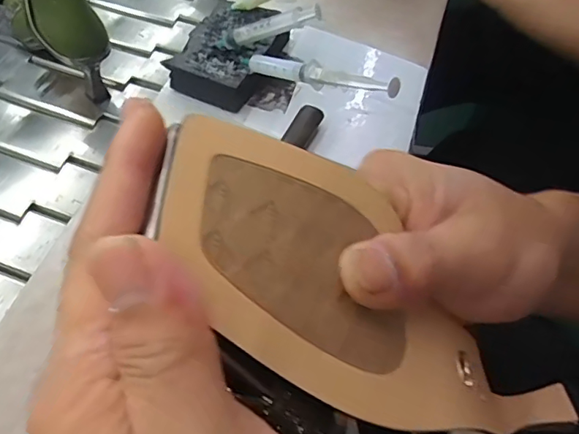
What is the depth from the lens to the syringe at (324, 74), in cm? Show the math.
Edge pixels: (248, 63), (400, 86)
Actual size across the line of sight ~ 13.1 cm
Apparent size = sqrt((400 - 248)**2 + (86 - 63)**2) = 154 px
Focal length ~ 520 px
Distance = focal length * actual size / apparent size = 520 * 13.1 / 154 = 44.2 cm
